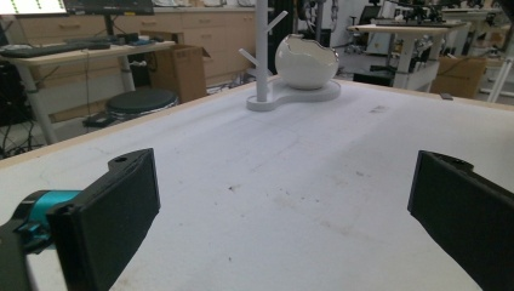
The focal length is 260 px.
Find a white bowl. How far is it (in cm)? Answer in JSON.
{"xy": [306, 61], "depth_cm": 51.5}
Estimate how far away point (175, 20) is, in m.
2.412
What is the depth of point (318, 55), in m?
0.596
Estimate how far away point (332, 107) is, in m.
0.504
